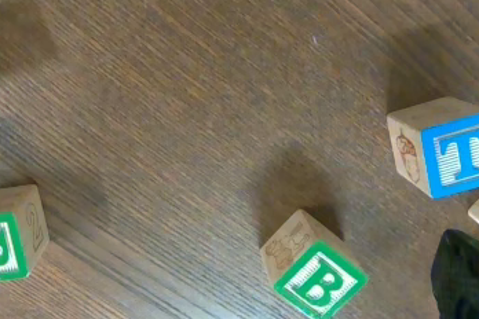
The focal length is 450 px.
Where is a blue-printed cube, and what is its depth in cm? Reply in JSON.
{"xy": [443, 132], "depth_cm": 17.4}
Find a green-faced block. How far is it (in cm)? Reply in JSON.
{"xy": [318, 278], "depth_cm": 18.7}
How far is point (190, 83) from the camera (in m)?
0.202
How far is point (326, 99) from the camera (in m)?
0.203
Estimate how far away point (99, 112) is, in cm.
20.4
